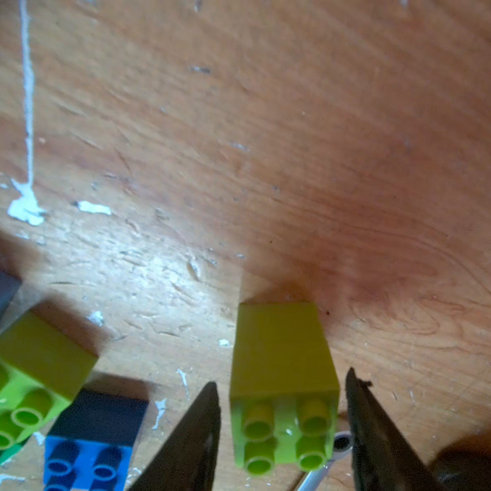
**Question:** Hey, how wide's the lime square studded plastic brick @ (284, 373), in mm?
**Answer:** 32 mm

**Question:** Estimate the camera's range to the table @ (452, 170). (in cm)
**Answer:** 9.6 cm

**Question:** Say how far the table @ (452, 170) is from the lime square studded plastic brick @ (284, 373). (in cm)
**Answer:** 8.5 cm

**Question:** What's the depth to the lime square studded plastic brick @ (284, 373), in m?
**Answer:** 0.084 m

